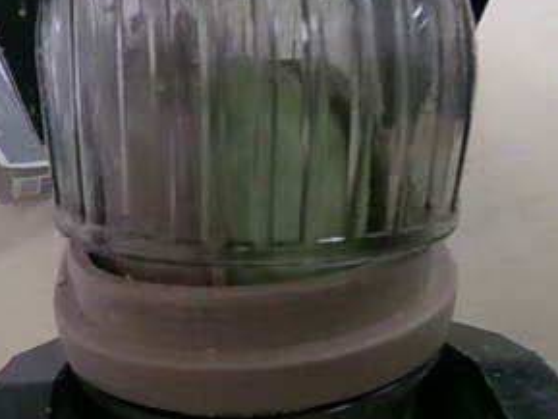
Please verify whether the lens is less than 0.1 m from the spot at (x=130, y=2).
yes

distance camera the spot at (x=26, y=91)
7.9 cm

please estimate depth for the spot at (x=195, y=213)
6.1 cm

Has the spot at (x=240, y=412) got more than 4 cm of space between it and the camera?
yes

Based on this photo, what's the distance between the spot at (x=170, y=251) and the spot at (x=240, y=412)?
1.6 cm

